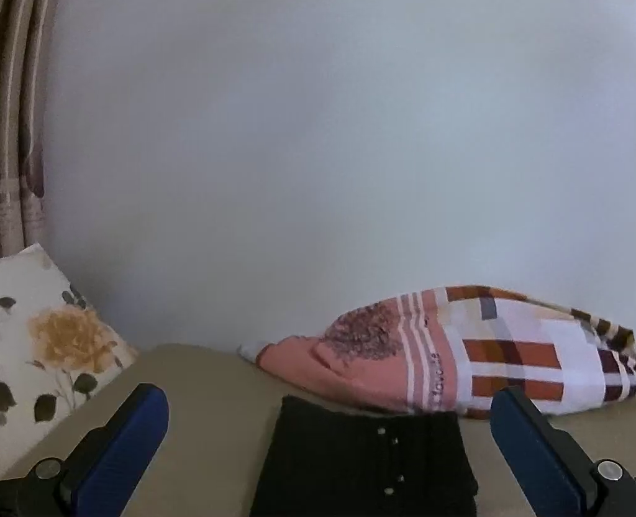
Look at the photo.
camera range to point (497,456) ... 17.9 inches
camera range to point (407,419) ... 19.0 inches
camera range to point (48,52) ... 29.4 inches
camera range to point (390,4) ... 23.8 inches
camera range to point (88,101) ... 30.7 inches
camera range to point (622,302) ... 25.0 inches
